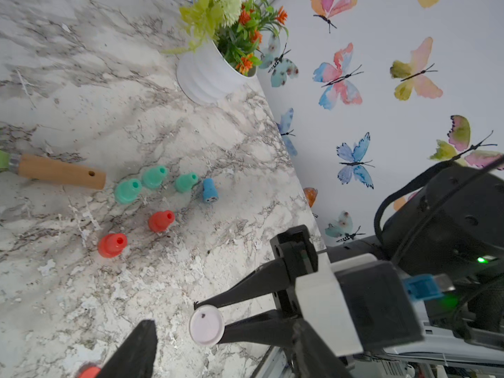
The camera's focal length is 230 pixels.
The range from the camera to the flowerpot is 0.411 m.
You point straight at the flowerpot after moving 0.023 m left and 0.076 m up.
